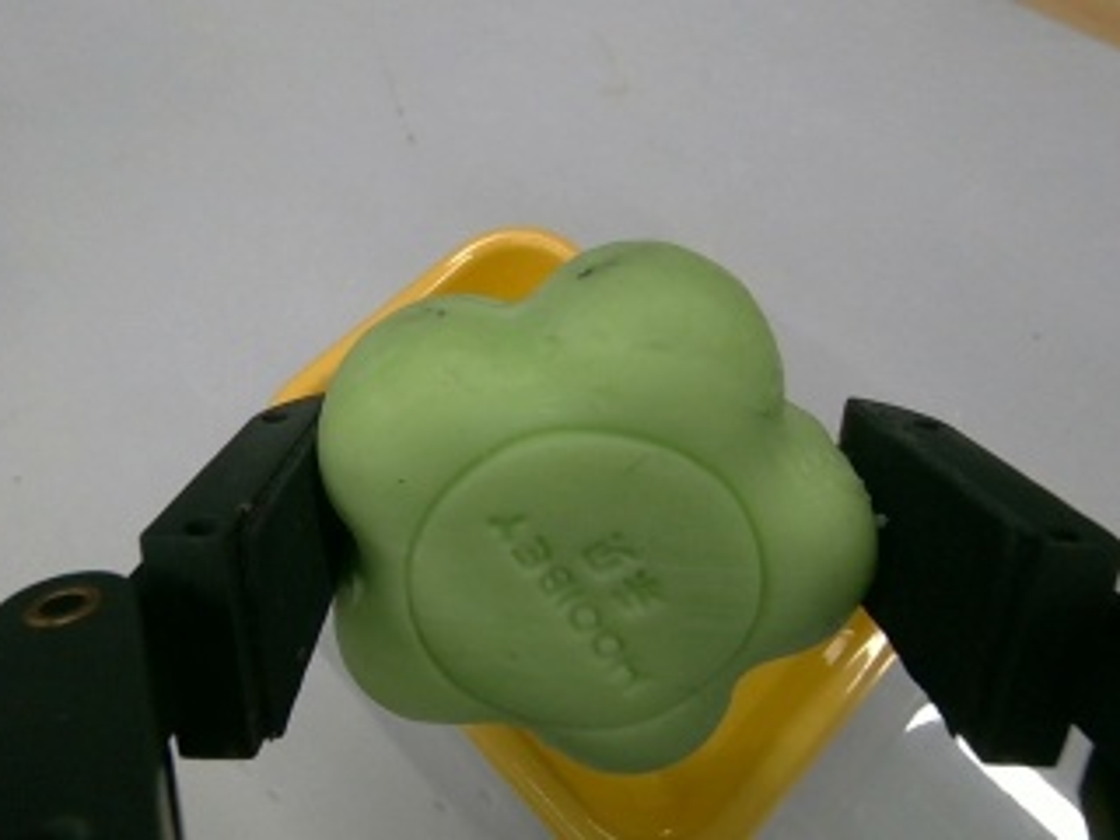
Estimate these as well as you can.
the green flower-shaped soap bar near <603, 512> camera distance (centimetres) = 7.2
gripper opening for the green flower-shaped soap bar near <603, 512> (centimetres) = 5.6
